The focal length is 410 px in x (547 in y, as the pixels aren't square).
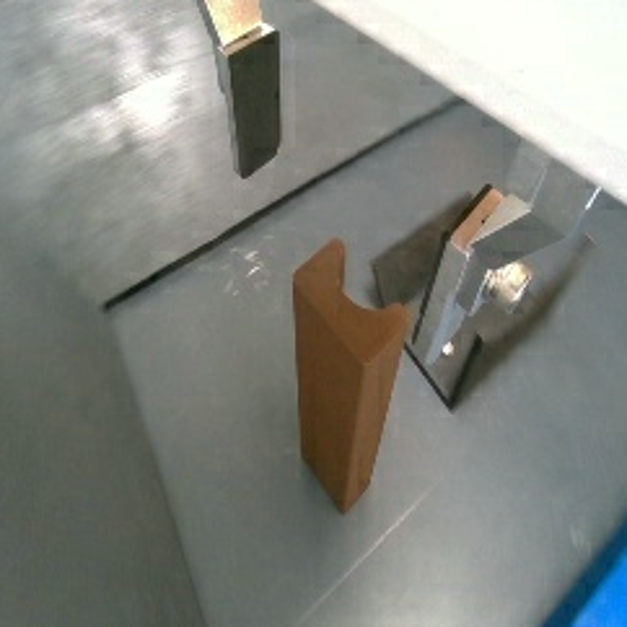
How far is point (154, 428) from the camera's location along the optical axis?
0.310 metres

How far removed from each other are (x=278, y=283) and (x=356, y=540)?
180mm

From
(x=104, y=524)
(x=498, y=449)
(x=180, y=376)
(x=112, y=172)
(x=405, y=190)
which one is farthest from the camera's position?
(x=405, y=190)

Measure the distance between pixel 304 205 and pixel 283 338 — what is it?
12.6 cm

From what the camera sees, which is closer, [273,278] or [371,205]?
[273,278]

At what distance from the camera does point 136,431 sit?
295 mm

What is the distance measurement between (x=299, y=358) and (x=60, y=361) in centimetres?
18.4

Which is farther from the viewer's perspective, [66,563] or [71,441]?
[71,441]

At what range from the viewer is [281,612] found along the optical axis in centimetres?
25.4

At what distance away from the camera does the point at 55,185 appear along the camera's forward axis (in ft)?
1.100

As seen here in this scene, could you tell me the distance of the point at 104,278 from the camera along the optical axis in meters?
0.353

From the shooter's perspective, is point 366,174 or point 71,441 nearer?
point 71,441

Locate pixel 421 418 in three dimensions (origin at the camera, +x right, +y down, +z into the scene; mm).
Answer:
(84, 61, 316)

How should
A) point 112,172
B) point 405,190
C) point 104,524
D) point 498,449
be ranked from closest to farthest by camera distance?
point 104,524, point 498,449, point 112,172, point 405,190

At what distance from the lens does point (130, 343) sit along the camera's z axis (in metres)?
0.345

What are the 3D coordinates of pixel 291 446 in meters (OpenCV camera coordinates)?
(-0.017, 0.075, 0.304)

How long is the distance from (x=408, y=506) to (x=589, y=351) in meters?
0.195

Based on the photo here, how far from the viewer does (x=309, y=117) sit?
0.420 m

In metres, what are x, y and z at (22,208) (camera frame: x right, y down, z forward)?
(-0.239, -0.065, 0.327)

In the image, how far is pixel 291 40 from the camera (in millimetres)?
410

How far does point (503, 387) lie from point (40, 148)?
407 millimetres

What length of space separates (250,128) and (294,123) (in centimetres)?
29.1

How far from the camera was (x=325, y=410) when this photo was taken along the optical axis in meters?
0.220
